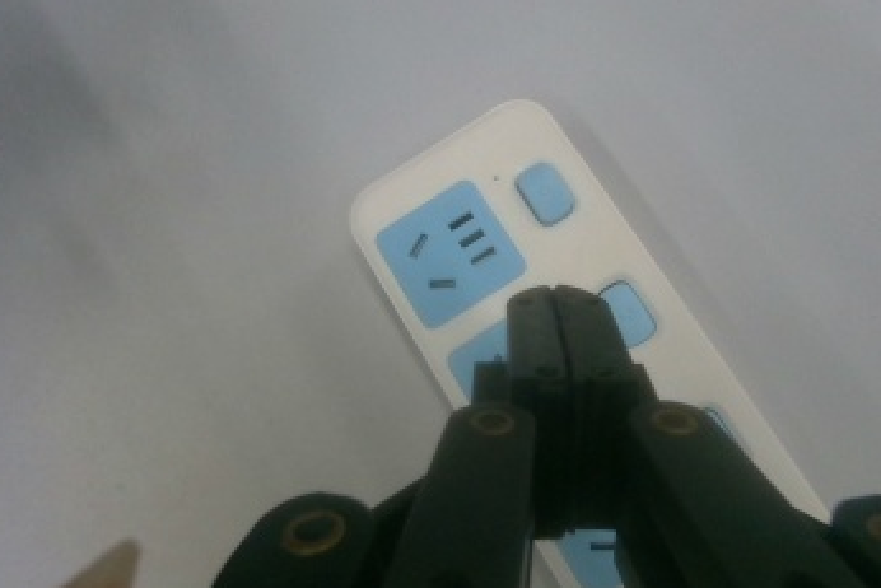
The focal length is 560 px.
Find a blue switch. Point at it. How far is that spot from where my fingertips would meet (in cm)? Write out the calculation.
Where the fingertips would meet: at (547, 327), depth ≈ 11.2 cm
Blue switch: at (543, 187), depth ≈ 16.4 cm
Ahead = object depth - fingertip depth = 16.4 - 11.2 = 5.2 cm
Right of the fingertips ≈ 0.3 cm
Down from the fingertips ≈ -3.8 cm
Total distance = √(ahead² + right² + down²) = √(5.2² + 0.3² + (-3.8)²) = 6.4 cm
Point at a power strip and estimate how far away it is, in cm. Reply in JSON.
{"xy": [490, 220], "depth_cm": 16.3}
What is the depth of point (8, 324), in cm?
20.1
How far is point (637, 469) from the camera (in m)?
0.070
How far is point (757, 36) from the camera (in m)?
0.197
